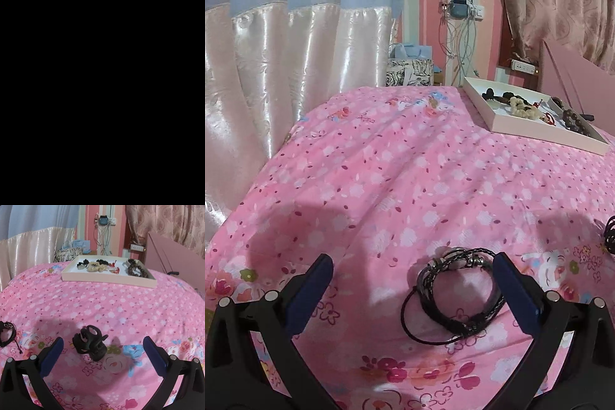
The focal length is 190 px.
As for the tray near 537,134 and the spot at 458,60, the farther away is the spot at 458,60.
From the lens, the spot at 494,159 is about 23.0 cm away.
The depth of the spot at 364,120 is 27.7 cm.
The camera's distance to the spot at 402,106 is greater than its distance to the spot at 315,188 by 14.2 cm.
